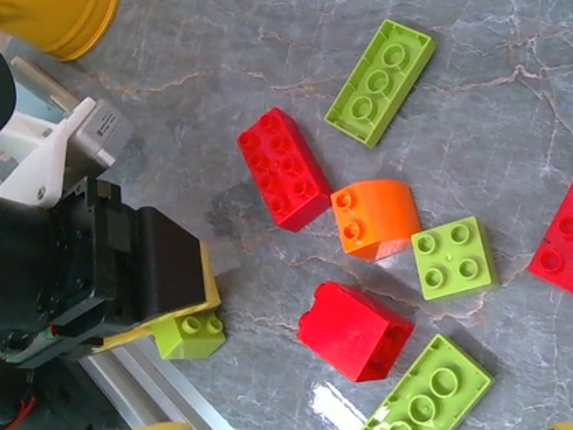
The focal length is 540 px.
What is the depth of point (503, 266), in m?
0.25
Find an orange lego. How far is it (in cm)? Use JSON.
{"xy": [376, 210], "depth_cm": 25.3}
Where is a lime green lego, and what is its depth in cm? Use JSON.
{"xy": [394, 59], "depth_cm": 28.8}
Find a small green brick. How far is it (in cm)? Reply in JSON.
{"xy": [454, 258], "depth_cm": 23.9}
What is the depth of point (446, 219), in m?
0.27
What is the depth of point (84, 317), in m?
0.23
